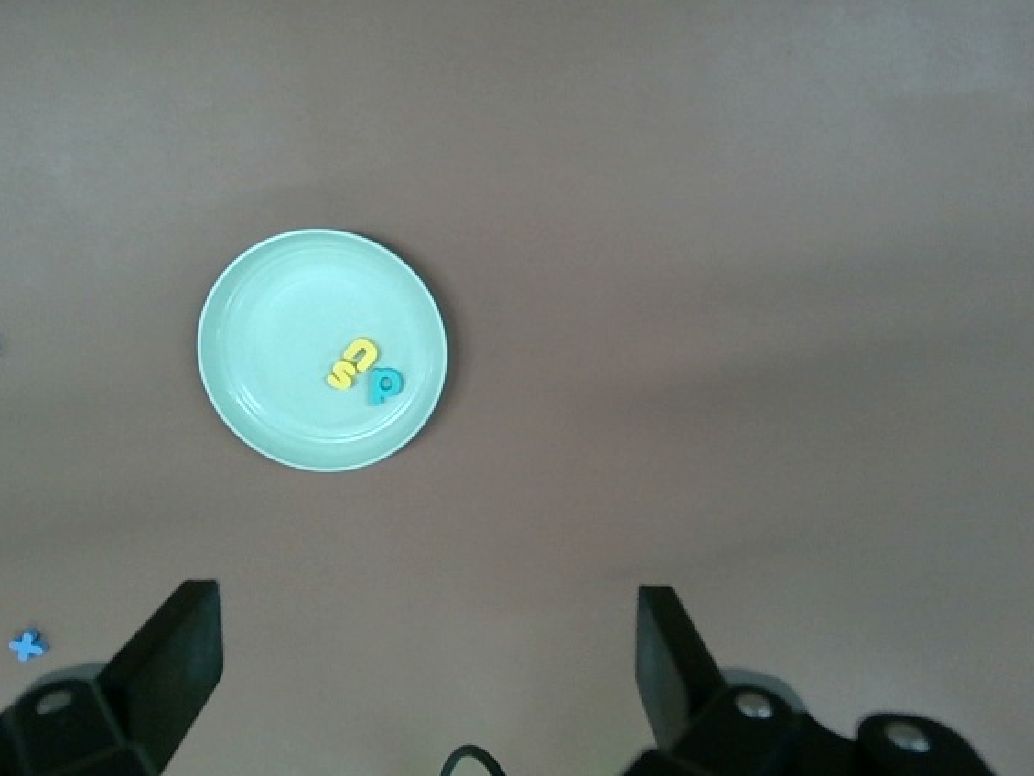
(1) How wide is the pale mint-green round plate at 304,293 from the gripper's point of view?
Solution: ~20.0 cm.
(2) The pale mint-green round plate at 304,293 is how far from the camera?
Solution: ~57.4 cm.
